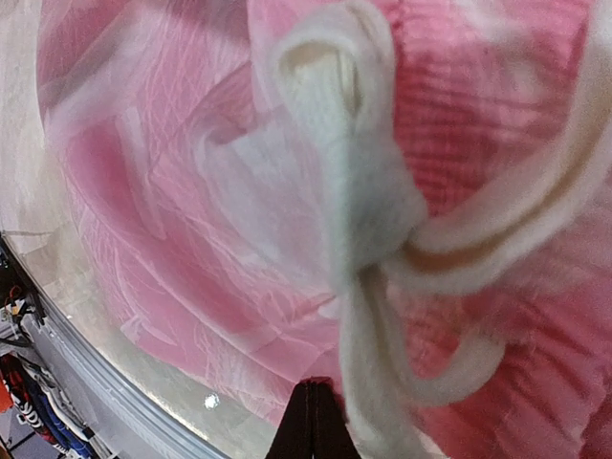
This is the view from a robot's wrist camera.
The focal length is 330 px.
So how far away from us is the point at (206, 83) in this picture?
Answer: Around 0.099 m
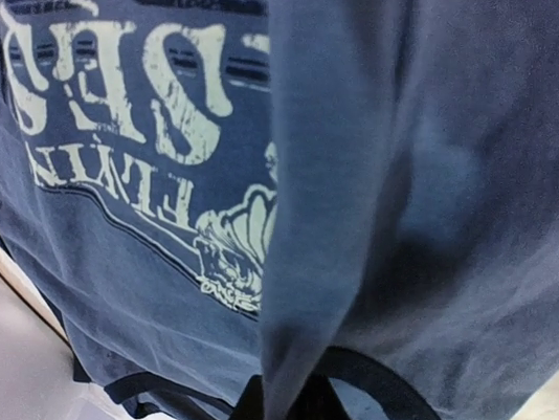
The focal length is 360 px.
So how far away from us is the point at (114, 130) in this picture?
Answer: Around 0.099 m
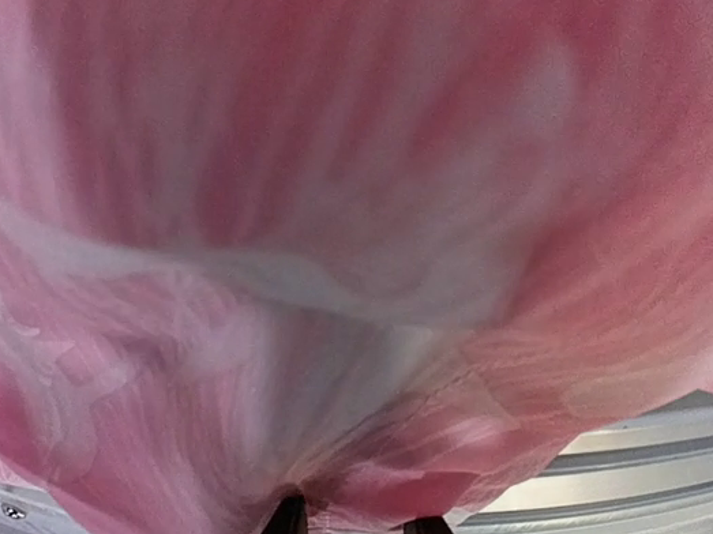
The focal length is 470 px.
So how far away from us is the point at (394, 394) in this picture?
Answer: Around 0.065 m
